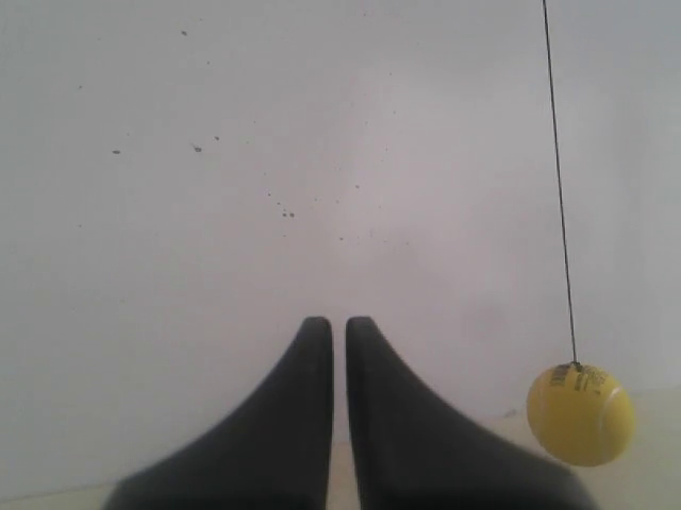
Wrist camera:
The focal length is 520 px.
Q: Let me know the depth of the point at (102,67).
A: The point at (102,67) is at a depth of 57.2cm.
Q: what is distance of the point at (670,80) to the camera
A: From where the picture was taken, the point at (670,80) is about 71.7cm away.
Q: What's the camera's distance to the point at (494,52)?
A: The depth at the point at (494,52) is 66.9cm.
Q: Work out how far the point at (42,493) is from the camera's viewpoint.
A: The camera is separated from the point at (42,493) by 59.6cm.
Q: Distance of the point at (432,26) from the lens?
A: The camera is separated from the point at (432,26) by 65.1cm.
Q: Checking: how far is the point at (137,97) from my camera right now?
A: Relative to the camera, the point at (137,97) sits at a depth of 58.2cm.
Q: Work out how far the point at (272,149) is from the camera's viewpoint.
A: The depth at the point at (272,149) is 61.7cm.
